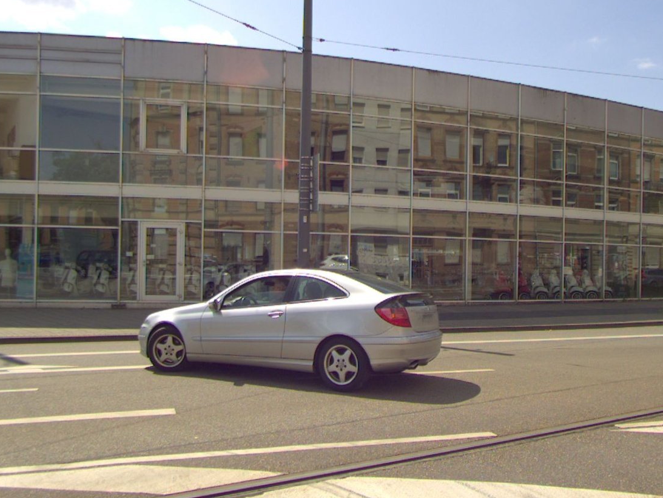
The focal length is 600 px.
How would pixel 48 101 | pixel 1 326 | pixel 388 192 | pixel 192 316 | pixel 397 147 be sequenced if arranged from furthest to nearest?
1. pixel 397 147
2. pixel 48 101
3. pixel 388 192
4. pixel 1 326
5. pixel 192 316

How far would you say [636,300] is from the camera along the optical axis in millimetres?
19646

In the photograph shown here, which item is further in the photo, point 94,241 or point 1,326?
point 94,241

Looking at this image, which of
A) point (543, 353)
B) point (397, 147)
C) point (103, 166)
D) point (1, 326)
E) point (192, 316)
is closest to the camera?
point (192, 316)

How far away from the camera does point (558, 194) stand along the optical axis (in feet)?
68.4

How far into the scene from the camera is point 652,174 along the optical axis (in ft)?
115

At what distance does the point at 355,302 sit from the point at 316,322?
1.76ft

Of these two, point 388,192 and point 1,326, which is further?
point 388,192

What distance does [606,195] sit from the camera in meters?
23.8

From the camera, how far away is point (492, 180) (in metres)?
21.7

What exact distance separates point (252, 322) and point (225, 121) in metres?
14.3

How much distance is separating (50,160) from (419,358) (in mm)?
13098

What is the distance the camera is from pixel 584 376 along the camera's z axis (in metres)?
7.37

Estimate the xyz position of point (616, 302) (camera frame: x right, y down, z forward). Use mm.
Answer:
(8790, 1595, 18575)

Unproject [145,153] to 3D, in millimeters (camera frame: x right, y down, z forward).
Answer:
(-5136, -2505, 16387)

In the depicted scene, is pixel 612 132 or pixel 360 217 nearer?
pixel 360 217

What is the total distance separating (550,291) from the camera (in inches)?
819

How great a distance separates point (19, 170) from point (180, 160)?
4.22 meters

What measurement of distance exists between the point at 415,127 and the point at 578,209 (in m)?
6.41

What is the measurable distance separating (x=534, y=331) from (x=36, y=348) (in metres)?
9.34

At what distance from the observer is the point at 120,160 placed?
16234 millimetres

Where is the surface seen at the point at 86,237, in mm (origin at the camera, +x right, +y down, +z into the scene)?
(-13580, -630, 32840)

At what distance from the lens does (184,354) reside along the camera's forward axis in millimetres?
8117
